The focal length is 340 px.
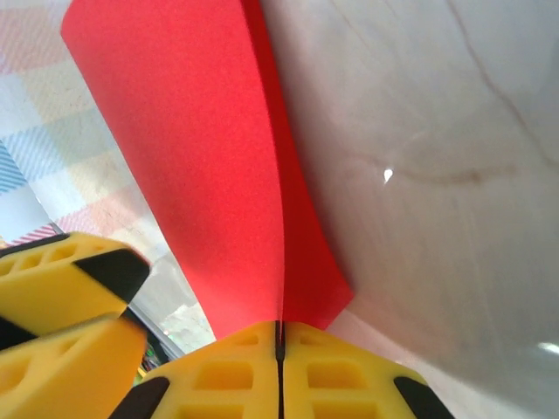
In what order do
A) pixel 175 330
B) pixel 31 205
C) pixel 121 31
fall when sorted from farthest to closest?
pixel 31 205, pixel 175 330, pixel 121 31

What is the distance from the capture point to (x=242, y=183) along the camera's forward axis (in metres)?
0.093

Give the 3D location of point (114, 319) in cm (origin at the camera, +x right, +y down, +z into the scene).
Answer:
(-4.7, 3.2, 10.1)

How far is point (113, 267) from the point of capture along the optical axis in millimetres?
132

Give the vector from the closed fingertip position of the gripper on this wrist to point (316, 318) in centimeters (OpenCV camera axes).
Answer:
(1.0, -0.6, 0.1)

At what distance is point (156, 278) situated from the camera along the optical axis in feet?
0.809

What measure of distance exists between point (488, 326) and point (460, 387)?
0.024 m

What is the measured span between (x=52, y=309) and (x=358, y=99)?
13.8 cm

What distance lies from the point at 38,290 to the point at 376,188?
129 mm

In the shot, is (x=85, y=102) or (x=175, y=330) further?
(x=175, y=330)

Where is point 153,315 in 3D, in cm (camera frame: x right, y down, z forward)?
(-12.3, 10.6, 34.5)

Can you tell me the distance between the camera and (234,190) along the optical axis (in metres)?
0.097

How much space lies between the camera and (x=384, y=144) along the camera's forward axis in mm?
62

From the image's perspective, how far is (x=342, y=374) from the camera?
0.070 meters

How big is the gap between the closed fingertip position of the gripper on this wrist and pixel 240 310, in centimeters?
4.1

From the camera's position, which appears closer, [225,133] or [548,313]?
[548,313]

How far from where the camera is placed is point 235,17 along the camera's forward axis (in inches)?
2.62

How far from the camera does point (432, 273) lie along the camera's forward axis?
6.9cm

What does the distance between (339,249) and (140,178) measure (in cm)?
10.5

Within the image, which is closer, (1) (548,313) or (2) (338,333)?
(1) (548,313)

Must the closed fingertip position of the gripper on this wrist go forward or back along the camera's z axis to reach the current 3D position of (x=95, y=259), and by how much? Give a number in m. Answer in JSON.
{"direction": "forward", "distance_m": 0.036}

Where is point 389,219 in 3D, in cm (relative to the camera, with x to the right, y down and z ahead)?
(2.3, 0.2, 7.0)

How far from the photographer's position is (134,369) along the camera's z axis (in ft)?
0.343

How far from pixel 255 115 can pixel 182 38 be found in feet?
0.089

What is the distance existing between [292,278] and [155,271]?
177 millimetres

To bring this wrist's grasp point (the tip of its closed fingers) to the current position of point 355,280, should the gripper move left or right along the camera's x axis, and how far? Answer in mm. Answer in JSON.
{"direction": "right", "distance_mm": 19}

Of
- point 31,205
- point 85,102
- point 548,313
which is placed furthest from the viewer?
point 31,205
